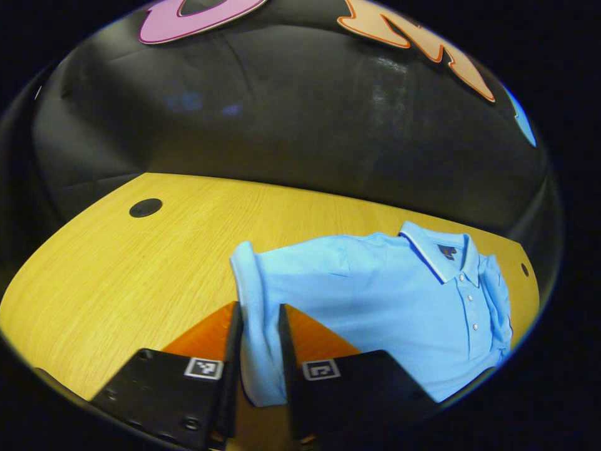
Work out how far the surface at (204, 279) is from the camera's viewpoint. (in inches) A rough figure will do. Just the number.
6
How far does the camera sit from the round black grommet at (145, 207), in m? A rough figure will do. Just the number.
0.22
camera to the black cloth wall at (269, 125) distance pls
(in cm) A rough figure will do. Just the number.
24
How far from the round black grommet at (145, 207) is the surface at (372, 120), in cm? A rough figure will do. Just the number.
35
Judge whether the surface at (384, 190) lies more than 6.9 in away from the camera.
Yes.
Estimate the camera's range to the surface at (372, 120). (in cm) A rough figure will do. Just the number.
23
